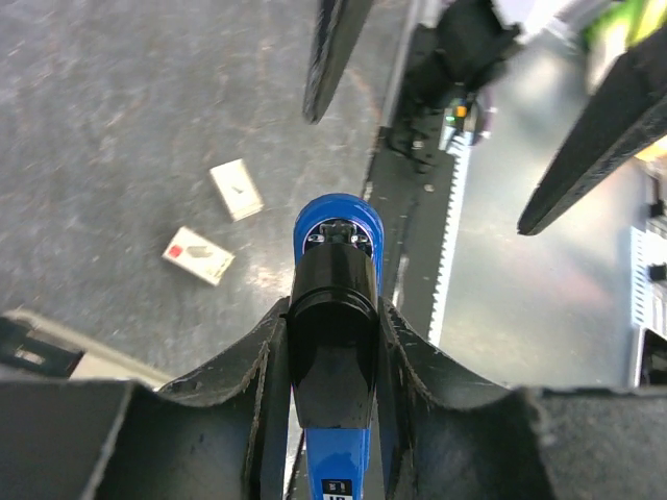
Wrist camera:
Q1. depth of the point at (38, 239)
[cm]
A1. 32.6 cm

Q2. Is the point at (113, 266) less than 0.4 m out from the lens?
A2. yes

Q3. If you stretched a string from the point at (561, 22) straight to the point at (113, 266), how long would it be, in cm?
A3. 77.2 cm

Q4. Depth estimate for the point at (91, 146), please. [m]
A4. 0.357 m

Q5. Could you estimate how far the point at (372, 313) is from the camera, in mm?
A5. 117 mm

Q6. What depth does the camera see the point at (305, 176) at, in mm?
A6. 437 mm

